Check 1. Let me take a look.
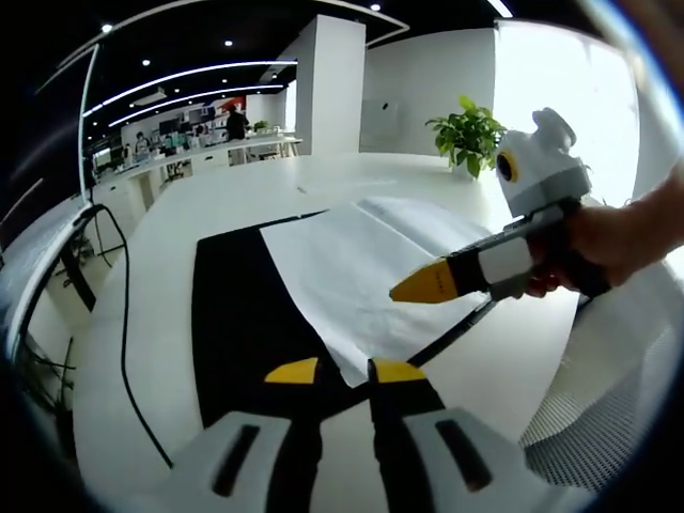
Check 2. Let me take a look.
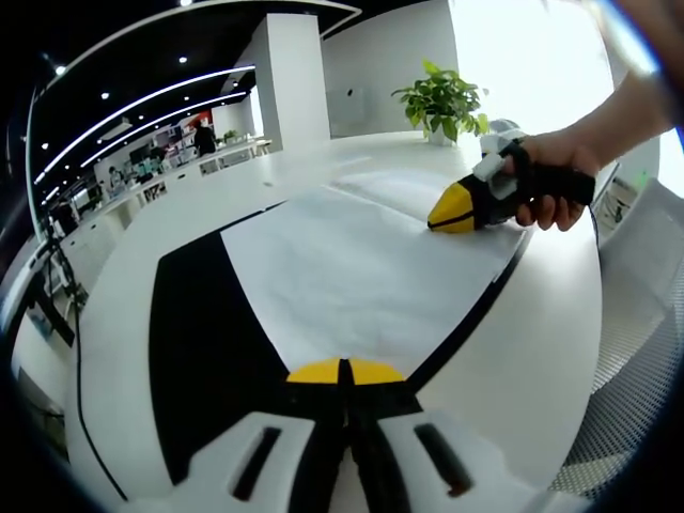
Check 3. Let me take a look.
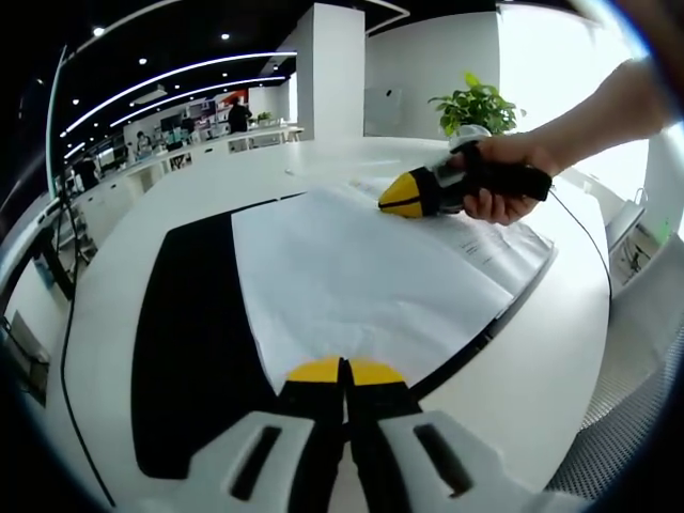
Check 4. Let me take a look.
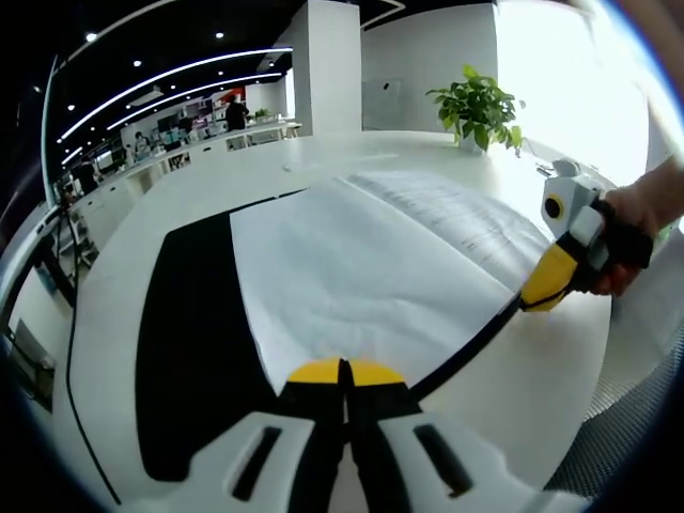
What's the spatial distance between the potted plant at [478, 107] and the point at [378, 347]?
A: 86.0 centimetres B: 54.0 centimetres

A

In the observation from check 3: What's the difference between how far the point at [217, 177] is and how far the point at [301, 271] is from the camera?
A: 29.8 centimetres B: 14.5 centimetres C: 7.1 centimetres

A

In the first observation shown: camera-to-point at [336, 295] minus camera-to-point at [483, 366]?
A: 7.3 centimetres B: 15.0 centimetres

A

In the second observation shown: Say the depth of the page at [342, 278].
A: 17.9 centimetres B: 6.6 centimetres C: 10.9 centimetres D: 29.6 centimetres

A

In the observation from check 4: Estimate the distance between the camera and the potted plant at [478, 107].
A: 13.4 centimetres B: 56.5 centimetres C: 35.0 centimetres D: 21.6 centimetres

B

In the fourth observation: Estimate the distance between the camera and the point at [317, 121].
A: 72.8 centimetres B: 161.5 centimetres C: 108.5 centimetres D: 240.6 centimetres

D

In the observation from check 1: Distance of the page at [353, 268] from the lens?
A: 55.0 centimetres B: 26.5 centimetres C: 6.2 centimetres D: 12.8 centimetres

B

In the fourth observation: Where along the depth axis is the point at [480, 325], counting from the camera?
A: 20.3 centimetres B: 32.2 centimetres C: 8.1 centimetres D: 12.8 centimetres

D

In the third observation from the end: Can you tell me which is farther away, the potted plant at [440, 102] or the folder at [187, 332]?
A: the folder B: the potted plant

B

